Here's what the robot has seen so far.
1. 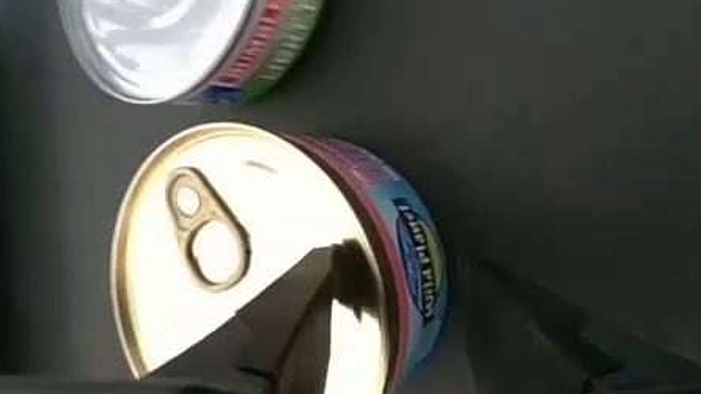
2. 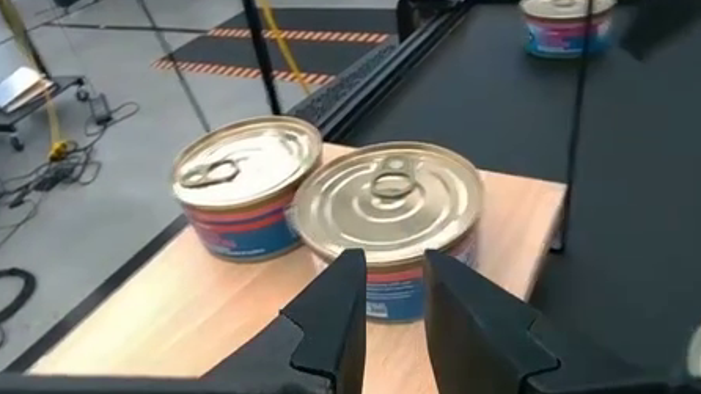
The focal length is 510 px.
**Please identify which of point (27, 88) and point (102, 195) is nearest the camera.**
That's point (102, 195).

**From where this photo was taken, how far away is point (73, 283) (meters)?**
Maybe 1.677m.

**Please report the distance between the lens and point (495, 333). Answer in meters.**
0.069m or so.

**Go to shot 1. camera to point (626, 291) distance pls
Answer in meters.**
Approximately 0.117m.

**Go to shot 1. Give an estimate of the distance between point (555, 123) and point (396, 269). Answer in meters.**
Straight line: 0.053m.

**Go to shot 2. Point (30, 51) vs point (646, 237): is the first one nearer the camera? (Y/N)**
N

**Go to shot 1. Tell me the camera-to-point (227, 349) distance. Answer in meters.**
Somewhere near 0.064m.

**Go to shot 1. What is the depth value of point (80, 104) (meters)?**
It's about 0.218m away.

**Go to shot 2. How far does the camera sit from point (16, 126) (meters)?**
Close to 2.757m.

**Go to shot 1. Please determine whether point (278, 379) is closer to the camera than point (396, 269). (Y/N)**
Y

